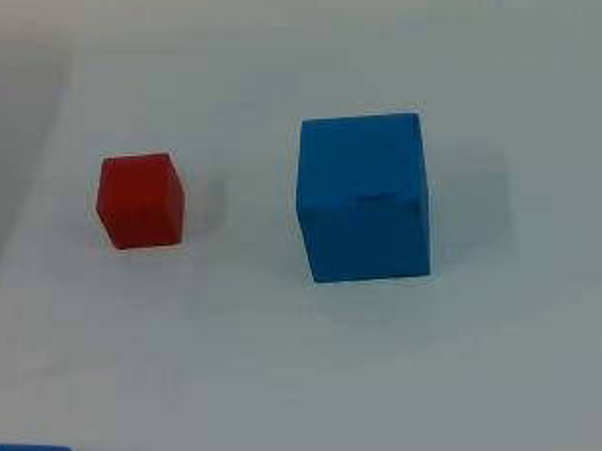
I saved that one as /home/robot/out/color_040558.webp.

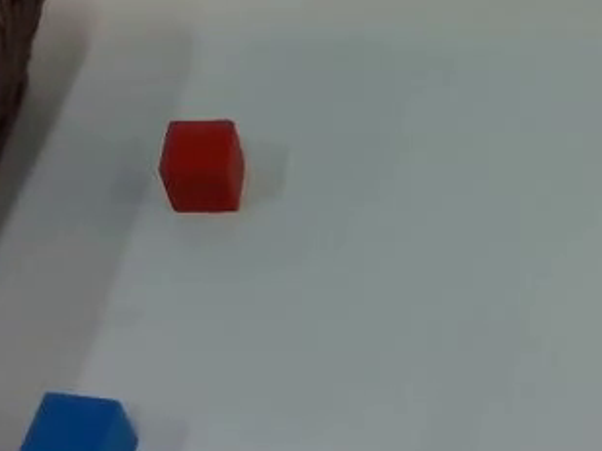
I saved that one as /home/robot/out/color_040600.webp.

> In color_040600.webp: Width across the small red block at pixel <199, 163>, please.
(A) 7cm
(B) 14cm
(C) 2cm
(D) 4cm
D
